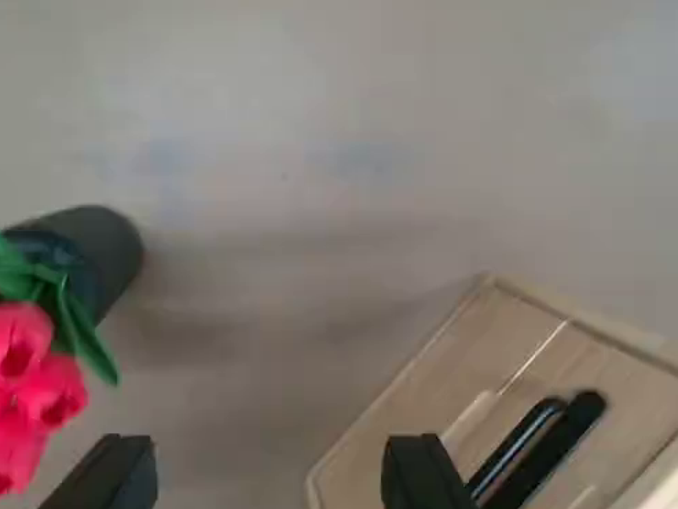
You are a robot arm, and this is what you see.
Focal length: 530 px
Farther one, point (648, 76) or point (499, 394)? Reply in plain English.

Point (648, 76) is farther.

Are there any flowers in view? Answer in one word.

Yes

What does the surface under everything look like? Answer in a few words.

Plain, pale greyish surface

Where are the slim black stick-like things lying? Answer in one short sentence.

They are lying in the light tan tray.

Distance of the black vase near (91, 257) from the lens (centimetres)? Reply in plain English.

About 37 centimetres from the camera.

